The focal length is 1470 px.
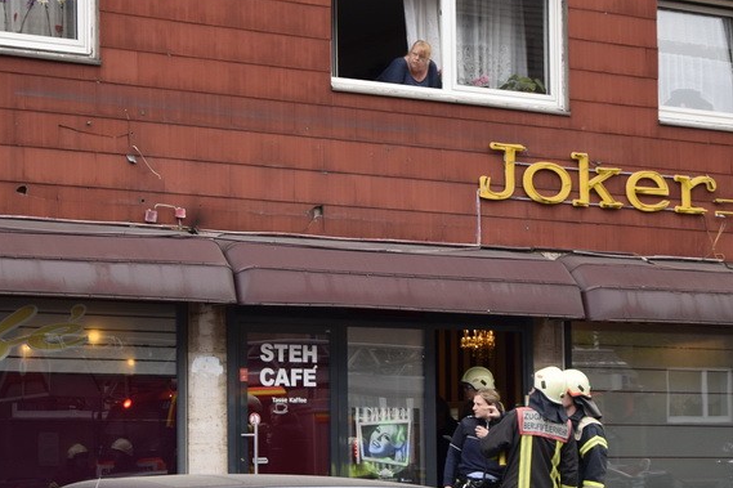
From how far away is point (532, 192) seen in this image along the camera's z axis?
1410 centimetres

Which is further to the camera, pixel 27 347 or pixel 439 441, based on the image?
pixel 439 441

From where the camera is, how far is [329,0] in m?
13.3

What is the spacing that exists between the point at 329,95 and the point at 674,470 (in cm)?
512

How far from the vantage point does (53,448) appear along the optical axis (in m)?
11.5

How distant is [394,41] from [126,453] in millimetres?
4683

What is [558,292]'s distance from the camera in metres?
13.5

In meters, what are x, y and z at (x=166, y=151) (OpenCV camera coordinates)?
(-1.67, -0.78, 12.28)

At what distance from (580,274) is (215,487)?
24.1 feet

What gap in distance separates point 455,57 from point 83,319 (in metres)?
4.57

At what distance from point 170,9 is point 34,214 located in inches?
85.4

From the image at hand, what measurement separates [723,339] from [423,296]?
13.3ft

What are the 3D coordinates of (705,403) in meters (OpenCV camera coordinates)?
(3.40, 1.61, 14.96)

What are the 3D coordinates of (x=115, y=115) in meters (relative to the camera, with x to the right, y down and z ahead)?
(-2.07, -1.06, 12.07)

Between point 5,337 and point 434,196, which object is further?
point 434,196

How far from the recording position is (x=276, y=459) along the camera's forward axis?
41.3ft

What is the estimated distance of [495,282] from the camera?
43.1ft

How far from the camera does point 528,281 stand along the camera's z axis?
1333 centimetres

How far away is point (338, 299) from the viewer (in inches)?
481

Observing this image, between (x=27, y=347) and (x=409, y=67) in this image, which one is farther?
(x=409, y=67)

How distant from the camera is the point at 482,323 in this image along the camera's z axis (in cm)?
1379
